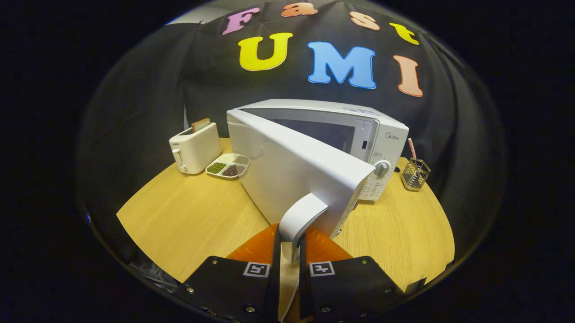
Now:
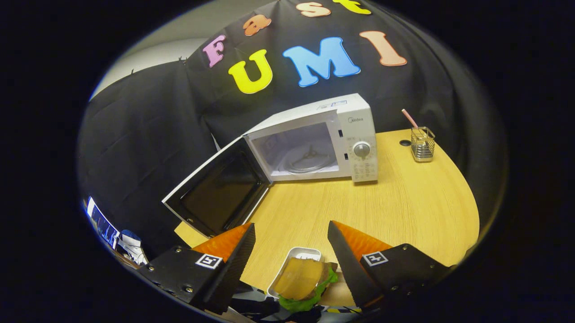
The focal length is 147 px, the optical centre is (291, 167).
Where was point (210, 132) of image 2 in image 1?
[184, 100]
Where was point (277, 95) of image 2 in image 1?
[278, 80]
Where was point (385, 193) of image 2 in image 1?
[383, 214]
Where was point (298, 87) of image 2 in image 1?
[306, 80]
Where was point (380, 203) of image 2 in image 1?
[379, 225]
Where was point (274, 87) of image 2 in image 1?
[279, 72]
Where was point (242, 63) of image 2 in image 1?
[259, 38]
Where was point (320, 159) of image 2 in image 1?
hidden
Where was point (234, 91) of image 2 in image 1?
[233, 63]
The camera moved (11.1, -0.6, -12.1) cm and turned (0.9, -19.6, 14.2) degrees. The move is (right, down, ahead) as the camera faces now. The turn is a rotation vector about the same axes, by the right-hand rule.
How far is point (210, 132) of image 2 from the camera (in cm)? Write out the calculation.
Match in image 1: (184, 100)
Lens distortion: too large to triangulate
Estimated depth ≈ 107.4 cm
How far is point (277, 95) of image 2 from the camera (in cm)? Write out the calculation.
Match in image 1: (278, 80)
Lens distortion: too large to triangulate
Estimated depth ≈ 76.9 cm
